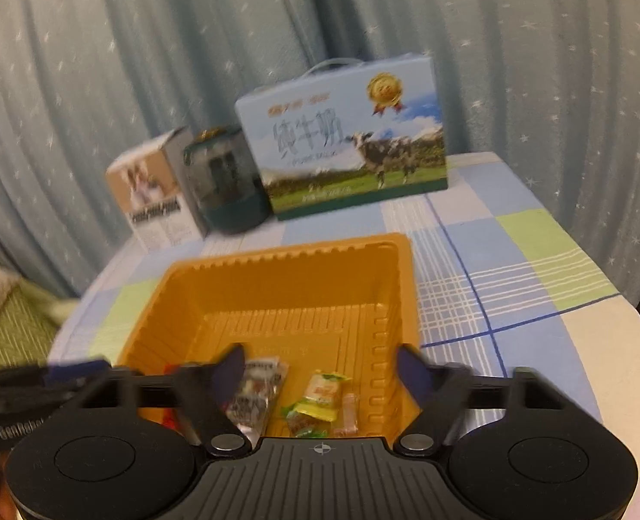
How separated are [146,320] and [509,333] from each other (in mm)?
355

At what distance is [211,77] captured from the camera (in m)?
0.609

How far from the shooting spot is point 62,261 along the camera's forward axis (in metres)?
0.910

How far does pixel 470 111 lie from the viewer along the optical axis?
1.792 ft

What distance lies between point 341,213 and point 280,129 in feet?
0.509

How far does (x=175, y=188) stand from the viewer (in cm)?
48.3

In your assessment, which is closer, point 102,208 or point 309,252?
point 309,252

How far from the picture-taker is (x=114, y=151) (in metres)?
0.667

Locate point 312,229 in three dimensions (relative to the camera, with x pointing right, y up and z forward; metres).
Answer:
(-0.012, 0.044, 0.470)

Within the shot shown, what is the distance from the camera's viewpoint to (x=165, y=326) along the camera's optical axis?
1.041ft

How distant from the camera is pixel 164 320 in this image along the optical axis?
12.52 inches

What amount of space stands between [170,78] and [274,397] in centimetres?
66.0

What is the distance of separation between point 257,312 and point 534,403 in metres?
0.313

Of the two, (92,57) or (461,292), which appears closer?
(461,292)

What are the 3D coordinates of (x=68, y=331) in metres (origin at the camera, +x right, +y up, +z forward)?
(-0.446, -0.122, 0.433)

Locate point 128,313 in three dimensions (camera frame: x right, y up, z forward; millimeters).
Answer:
(-296, -80, 430)

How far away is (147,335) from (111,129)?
2.033 feet

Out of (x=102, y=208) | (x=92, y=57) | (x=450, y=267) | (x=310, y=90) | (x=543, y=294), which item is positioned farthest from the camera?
(x=102, y=208)

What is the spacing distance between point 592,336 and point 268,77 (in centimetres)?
59.9

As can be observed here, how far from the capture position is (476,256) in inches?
13.21

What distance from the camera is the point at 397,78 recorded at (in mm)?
370

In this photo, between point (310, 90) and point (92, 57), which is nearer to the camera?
point (310, 90)

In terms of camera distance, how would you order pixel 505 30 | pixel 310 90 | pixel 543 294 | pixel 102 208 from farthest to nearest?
pixel 102 208 > pixel 505 30 > pixel 310 90 > pixel 543 294
